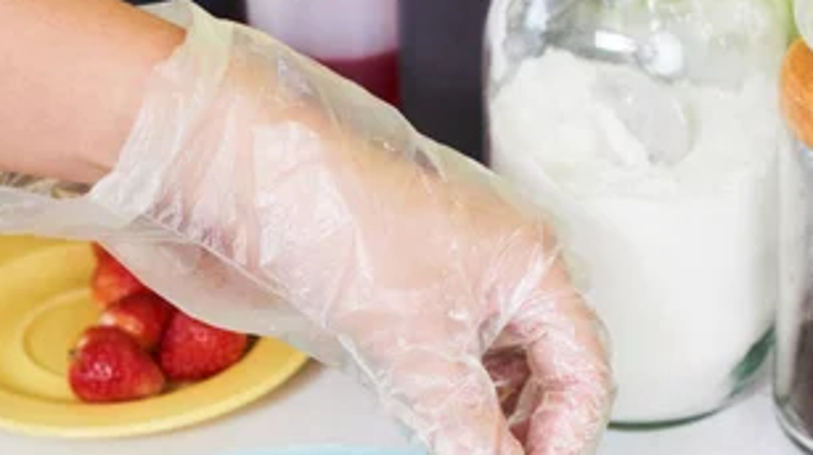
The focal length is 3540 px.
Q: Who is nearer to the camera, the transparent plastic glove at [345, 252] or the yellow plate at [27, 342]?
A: transparent plastic glove
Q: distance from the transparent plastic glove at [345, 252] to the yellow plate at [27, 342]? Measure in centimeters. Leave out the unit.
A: 23.1
